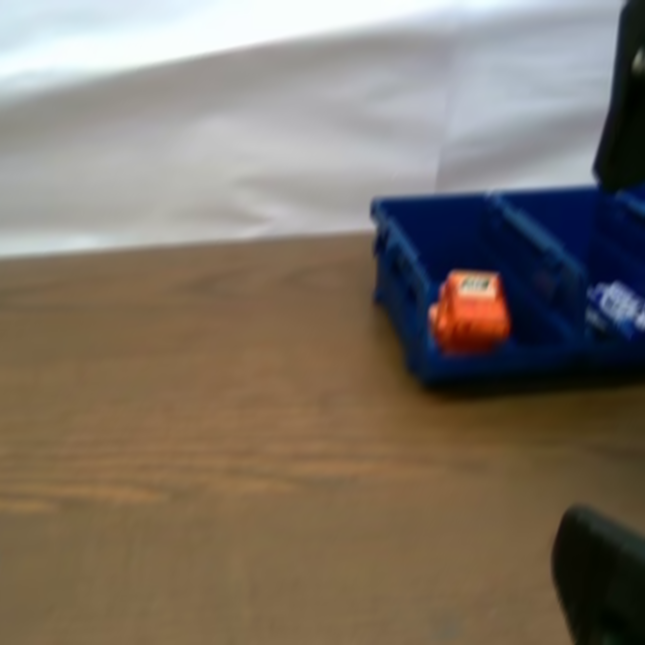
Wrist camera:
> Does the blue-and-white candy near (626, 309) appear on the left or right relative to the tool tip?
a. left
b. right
b
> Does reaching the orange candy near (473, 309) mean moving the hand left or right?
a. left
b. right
b
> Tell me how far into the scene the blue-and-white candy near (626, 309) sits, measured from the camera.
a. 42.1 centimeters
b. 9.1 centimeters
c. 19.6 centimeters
a
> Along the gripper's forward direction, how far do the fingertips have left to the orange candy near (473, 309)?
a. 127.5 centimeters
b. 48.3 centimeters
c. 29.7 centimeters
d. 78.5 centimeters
c
